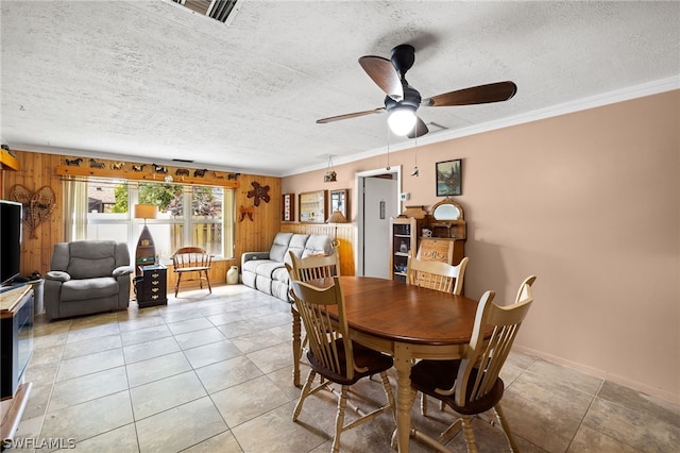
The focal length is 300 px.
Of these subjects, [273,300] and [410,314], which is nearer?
[410,314]

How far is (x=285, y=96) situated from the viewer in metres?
2.60

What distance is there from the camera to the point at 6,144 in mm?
4082

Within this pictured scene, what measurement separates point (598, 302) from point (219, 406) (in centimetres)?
318

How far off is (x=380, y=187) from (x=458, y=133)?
191 centimetres

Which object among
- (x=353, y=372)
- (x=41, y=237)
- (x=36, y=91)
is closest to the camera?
(x=353, y=372)

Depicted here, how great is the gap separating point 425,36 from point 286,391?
2.62 metres

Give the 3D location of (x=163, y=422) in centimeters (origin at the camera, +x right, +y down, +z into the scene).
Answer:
(-115, 127, 193)

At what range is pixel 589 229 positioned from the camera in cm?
260

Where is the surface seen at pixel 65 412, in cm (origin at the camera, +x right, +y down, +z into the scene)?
(-186, 125, 201)

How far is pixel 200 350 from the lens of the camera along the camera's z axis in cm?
300

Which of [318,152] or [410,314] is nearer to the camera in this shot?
[410,314]

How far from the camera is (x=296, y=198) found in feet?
20.7

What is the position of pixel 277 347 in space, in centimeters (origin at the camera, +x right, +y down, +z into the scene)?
(-65, 125, 310)

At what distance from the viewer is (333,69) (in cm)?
213

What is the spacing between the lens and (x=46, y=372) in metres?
2.52

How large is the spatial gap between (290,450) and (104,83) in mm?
2956

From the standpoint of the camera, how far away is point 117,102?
8.97ft

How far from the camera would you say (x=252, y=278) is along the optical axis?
5.66 metres

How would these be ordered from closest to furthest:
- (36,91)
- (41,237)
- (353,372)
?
1. (353,372)
2. (36,91)
3. (41,237)

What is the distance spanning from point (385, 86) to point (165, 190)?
16.8 feet

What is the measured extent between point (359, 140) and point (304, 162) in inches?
67.8

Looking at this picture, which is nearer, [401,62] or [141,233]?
[401,62]
